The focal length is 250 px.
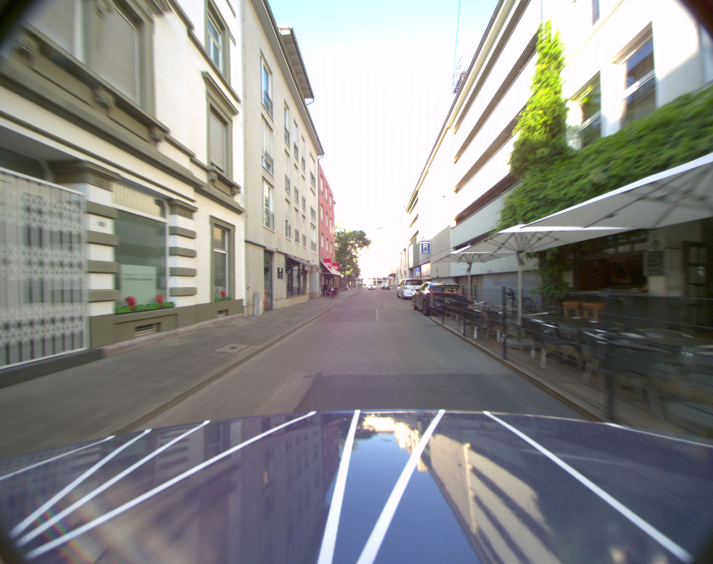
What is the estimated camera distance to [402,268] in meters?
57.0

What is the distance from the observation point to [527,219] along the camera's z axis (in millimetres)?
7761

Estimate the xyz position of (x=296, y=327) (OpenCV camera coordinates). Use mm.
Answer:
(-2381, 1634, 9724)

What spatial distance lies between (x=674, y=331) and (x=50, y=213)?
12519 millimetres

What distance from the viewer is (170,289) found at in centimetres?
645

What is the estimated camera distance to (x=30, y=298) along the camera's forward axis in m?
4.50

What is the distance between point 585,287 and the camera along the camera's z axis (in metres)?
8.38

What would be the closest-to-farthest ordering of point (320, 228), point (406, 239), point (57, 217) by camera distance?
point (57, 217), point (320, 228), point (406, 239)

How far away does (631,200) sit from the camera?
2.46 meters

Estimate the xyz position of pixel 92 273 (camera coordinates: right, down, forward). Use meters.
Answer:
(-4.80, -0.21, 4.53)

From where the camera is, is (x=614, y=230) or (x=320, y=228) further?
(x=320, y=228)

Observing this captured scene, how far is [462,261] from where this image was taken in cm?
958

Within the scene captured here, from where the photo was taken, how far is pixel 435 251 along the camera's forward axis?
85.6 ft

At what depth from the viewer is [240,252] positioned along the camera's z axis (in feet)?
32.5

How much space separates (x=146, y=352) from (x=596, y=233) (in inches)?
338

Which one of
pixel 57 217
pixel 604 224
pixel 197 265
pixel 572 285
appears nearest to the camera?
pixel 604 224

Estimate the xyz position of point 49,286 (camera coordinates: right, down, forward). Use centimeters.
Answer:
(-495, 3, 402)

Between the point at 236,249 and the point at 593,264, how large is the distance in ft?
41.4

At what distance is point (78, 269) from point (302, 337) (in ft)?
17.5

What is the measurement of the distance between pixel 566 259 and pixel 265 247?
1208 centimetres

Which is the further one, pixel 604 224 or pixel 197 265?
pixel 197 265

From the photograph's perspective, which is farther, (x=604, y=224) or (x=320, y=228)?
(x=320, y=228)

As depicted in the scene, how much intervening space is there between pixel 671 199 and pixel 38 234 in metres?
8.54
